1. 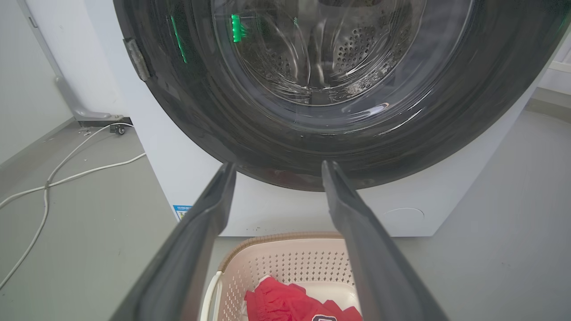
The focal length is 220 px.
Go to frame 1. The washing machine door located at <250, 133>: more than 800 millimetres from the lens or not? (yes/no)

No.

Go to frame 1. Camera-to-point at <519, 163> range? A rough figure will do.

778 millimetres.

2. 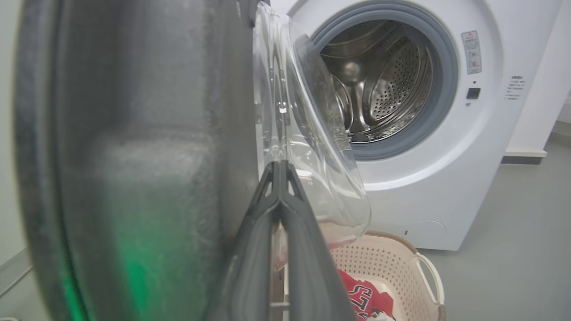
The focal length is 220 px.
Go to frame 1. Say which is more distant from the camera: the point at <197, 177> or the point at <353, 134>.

The point at <197, 177>.

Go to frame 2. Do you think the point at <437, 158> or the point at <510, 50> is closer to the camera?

The point at <510, 50>.

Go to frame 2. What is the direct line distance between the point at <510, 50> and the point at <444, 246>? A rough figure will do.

520 millimetres.

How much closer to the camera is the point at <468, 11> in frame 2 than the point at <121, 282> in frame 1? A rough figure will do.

96 millimetres.

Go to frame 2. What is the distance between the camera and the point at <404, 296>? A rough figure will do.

504 millimetres.

